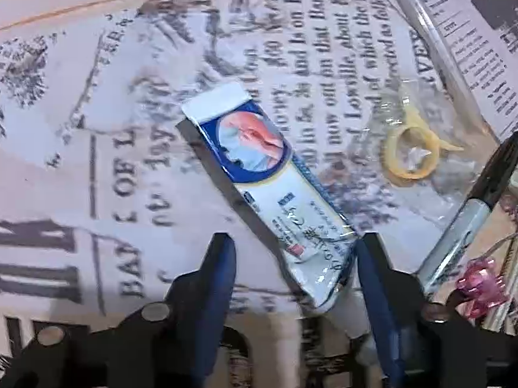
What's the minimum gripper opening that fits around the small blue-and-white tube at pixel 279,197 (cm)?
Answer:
2.5 centimetres
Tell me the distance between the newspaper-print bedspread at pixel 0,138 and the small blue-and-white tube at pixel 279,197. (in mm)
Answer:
117 millimetres
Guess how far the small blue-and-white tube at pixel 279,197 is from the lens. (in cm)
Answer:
12.5 centimetres
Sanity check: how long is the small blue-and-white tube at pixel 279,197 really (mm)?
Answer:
85 millimetres
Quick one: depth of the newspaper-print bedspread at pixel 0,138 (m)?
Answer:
0.113 metres
